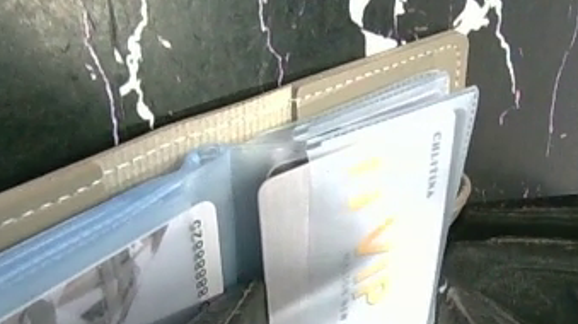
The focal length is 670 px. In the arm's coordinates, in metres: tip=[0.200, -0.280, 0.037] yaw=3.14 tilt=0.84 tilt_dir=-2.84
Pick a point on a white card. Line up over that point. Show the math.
White card: at (138, 295)
Where the gripper would land: (325, 283)
Error right in the picture ≈ -0.042 m
Error up in the picture ≈ 0.024 m
Picture right, in the arm's axes = (cos(yaw), sin(yaw)) = (cos(3.14), sin(3.14)) = (-1.000, 0.002)
Picture up, in the arm's axes = (-sin(yaw), cos(yaw)) = (-0.002, -1.000)
Move = error right * picture right + error up * picture up = -0.042 * (-1.000, 0.002) + 0.024 * (-0.002, -1.000) = (0.042, -0.024) m
Target = tip + move = (0.200, -0.280) + (0.042, -0.024) = (0.242, -0.304) m
Distance to move = sqrt(0.042^2 + (-0.024)^2) = 0.048 m
Lined up to begin with (within 0.02 m)? 0.048 >= 0.02, so no
